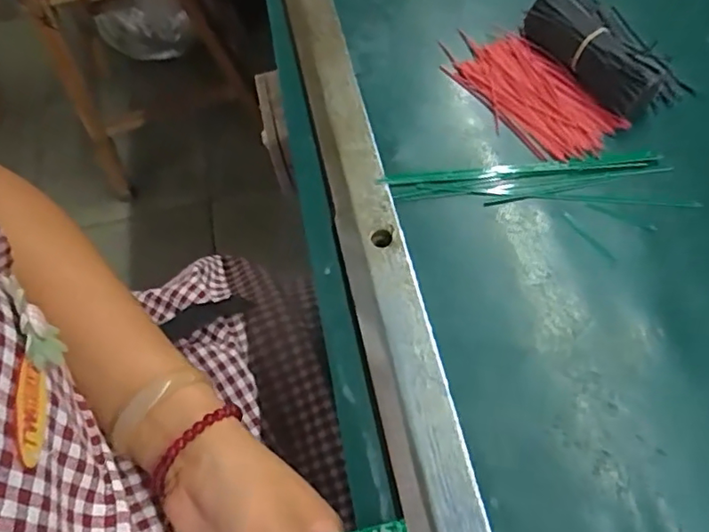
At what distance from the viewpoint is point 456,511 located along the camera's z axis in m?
0.282

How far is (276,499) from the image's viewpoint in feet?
0.899

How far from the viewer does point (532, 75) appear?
0.430 meters

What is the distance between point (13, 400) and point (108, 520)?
8.0 cm

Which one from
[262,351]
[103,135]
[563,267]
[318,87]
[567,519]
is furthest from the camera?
[103,135]

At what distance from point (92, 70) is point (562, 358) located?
51.19 inches

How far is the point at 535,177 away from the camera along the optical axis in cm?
39.0

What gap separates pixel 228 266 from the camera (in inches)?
21.77

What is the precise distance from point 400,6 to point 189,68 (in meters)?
1.043

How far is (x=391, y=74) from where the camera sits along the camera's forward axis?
44.7cm

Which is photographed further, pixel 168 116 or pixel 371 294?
pixel 168 116

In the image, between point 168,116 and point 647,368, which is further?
point 168,116

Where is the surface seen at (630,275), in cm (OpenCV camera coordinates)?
(17.3, 0.6, 35.2)

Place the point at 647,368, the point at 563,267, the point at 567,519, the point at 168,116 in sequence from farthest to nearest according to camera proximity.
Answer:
the point at 168,116
the point at 563,267
the point at 647,368
the point at 567,519

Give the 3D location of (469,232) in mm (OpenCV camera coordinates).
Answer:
(77, -22, 376)

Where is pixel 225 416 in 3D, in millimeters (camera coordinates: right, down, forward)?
(-68, 80, 297)

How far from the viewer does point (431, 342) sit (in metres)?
0.323

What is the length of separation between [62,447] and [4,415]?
0.041 m

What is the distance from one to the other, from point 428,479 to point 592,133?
26.9 cm

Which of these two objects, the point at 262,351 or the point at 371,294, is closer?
the point at 371,294

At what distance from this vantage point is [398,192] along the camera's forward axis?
0.390 metres

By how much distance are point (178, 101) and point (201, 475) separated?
134.5cm

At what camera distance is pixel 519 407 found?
31.7 centimetres
